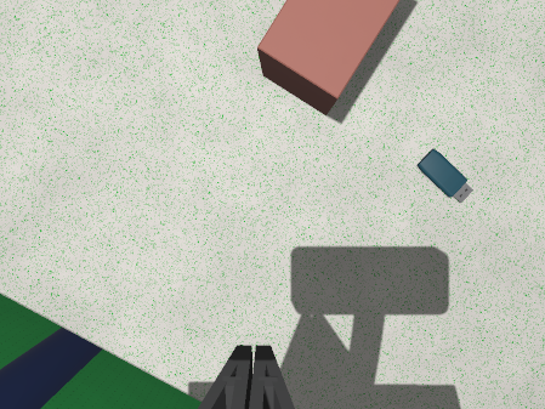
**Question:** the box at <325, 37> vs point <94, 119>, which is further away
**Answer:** Point <94, 119> lies farther out.

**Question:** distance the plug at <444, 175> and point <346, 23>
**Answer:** It comes to 6.1 in.

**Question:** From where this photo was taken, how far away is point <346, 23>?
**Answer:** Somewhere near 13.5 in.

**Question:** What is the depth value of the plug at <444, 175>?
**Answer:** Depth: 17.2 in.

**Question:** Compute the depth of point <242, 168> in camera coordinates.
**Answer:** Estimated at 17.6 in.

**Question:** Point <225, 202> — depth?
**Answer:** About 17.7 in.

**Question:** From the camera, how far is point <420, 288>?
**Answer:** Roughly 17.7 in.

